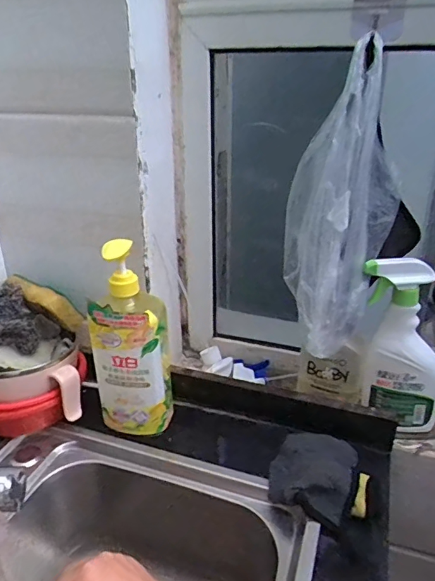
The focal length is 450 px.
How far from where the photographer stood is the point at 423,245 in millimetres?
1475

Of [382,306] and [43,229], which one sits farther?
[43,229]

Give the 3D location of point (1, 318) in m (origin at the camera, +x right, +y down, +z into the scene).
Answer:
(-0.301, 0.038, 0.634)

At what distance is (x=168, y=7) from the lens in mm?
572

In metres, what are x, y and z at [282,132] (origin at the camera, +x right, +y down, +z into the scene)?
(0.144, -0.348, 1.004)

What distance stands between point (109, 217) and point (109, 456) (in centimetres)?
31.5

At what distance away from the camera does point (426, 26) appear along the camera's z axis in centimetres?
44.0

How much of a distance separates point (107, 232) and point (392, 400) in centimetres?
44.6

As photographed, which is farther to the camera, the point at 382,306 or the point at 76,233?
the point at 76,233

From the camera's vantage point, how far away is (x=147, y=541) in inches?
23.92

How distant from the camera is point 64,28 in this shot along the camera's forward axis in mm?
520

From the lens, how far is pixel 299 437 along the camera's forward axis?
23.31 inches

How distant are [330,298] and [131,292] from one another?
244mm

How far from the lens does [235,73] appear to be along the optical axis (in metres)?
1.095

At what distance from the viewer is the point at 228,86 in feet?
3.777

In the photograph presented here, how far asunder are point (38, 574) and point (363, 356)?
50.2cm

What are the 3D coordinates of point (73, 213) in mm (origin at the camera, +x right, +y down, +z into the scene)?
(-197, -105, 622)

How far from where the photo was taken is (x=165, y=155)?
63.4 centimetres

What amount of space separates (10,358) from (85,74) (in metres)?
0.392

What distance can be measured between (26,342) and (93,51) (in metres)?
0.387

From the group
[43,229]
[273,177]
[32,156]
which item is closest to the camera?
[32,156]

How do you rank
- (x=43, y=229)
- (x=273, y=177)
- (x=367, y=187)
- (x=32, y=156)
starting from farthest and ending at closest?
(x=273, y=177) > (x=43, y=229) > (x=32, y=156) > (x=367, y=187)

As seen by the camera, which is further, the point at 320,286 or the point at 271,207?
the point at 271,207
